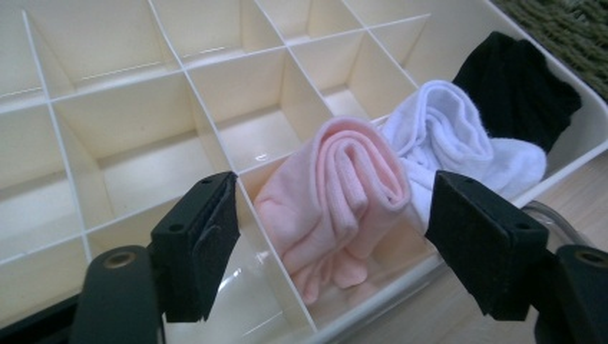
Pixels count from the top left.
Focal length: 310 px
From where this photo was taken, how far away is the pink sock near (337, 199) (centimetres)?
10.5cm.
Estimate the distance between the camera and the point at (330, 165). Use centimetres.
10.8cm.
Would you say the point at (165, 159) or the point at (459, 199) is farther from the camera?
The point at (165, 159).
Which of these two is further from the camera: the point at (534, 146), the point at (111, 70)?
The point at (111, 70).
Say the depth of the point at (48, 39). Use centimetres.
16.5cm.
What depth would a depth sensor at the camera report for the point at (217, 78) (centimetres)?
16.5cm.
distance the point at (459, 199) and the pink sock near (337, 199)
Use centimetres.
3.8cm.
